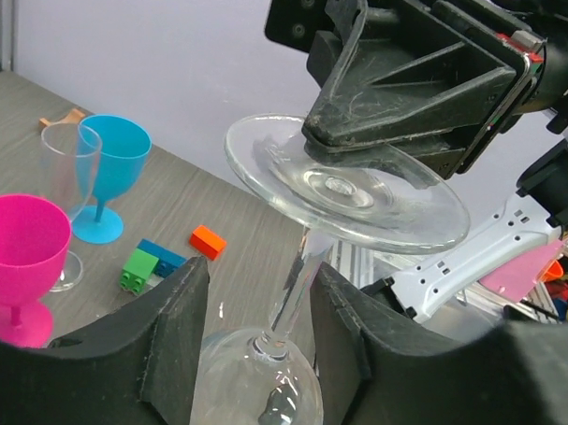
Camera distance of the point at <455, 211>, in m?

Roughly 0.114 m

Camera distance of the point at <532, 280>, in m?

Roughly 0.896 m

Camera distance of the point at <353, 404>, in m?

Roughly 0.068 m

